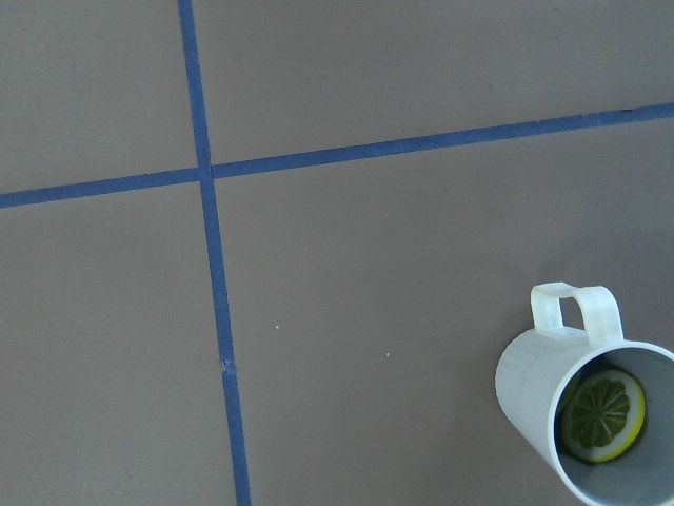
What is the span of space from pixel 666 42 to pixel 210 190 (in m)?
0.34

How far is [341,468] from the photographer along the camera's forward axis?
334 mm

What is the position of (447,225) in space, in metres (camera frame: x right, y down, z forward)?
(0.076, -0.021, 0.339)

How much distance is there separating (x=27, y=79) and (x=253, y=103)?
16.1 centimetres

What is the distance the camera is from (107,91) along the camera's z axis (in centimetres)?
34.5

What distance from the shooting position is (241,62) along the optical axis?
34.5 centimetres

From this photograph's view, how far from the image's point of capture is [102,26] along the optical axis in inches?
13.65

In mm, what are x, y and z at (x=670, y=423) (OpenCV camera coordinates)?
(186, 94, 272)

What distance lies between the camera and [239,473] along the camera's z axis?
13.15 inches

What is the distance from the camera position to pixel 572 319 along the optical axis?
33.7cm

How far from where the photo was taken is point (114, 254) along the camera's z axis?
0.34 m

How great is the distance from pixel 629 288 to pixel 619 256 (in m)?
0.02

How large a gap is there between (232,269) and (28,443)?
0.18 meters

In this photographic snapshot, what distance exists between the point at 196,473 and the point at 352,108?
0.27 m

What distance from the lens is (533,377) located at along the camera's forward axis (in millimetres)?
275

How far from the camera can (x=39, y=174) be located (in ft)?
1.12

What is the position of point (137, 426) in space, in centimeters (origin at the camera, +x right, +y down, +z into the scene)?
(-13.7, 11.7, 33.6)

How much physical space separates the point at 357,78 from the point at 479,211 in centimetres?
12.6
